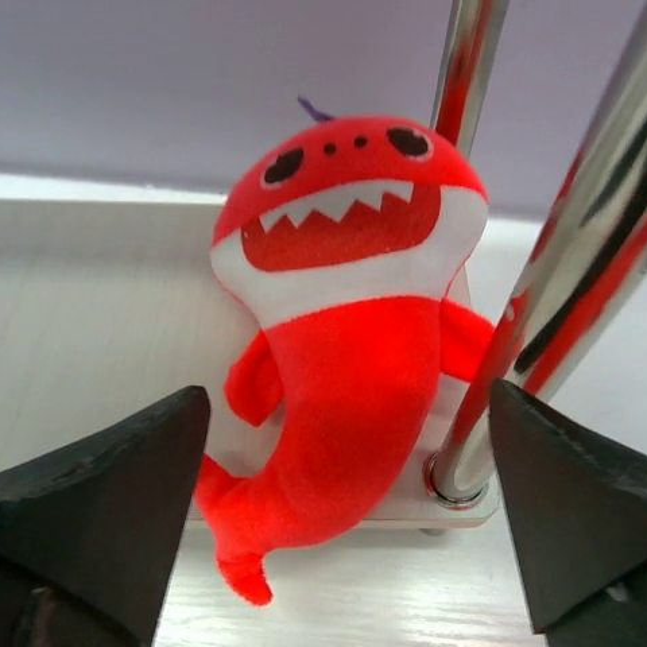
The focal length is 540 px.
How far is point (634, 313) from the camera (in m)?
0.396
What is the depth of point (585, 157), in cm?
10.3
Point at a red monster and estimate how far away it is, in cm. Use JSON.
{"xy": [343, 310], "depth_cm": 21.2}
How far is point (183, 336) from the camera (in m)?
0.285
